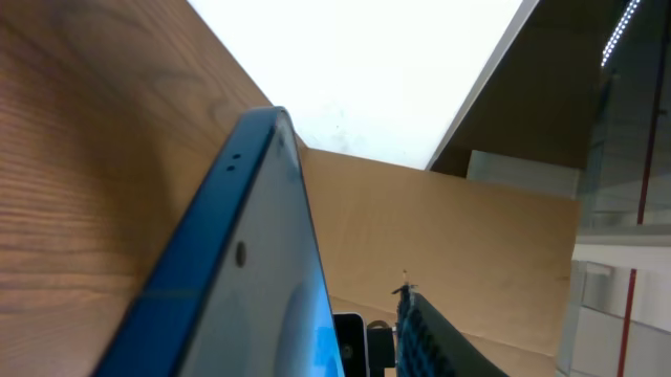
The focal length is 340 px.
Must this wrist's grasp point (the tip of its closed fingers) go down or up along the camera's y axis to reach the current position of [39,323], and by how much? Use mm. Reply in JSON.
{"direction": "down", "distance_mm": 88}

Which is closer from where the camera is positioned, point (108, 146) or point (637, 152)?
point (108, 146)

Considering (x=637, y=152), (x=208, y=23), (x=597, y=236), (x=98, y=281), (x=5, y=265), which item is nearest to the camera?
(x=5, y=265)

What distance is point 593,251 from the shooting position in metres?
2.46

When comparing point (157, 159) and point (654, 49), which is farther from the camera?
point (654, 49)

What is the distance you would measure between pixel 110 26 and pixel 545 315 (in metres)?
1.02

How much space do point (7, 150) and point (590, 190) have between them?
3512 mm

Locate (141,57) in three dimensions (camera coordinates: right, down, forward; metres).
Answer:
(-0.205, -0.137, 0.350)

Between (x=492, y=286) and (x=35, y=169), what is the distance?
0.93 metres

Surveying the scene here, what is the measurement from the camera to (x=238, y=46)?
49.7 cm

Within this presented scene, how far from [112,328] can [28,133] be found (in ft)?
0.82

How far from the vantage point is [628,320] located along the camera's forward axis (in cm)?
247.0

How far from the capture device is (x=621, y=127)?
262.1 centimetres

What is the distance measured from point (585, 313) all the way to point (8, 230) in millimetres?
3309

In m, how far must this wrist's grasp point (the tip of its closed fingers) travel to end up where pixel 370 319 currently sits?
0.89

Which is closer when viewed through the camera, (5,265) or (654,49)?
(5,265)

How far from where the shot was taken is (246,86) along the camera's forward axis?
590 millimetres

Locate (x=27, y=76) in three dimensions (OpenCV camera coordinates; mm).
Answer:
(-231, -83, 251)

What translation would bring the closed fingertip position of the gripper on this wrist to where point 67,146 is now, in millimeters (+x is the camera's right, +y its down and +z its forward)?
(-234, -71, 198)

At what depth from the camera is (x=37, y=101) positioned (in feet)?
0.86

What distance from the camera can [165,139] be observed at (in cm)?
41.4

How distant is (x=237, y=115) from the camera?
578 millimetres

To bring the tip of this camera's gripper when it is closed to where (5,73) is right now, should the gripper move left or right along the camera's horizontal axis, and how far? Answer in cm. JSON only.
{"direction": "left", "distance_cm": 23.3}

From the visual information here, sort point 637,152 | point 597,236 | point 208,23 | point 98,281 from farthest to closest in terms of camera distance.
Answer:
point 637,152 > point 597,236 > point 208,23 > point 98,281

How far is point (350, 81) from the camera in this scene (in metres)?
0.55

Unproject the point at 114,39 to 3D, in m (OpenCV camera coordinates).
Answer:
(-0.209, -0.140, 0.315)

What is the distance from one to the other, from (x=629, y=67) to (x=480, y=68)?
122.15 inches
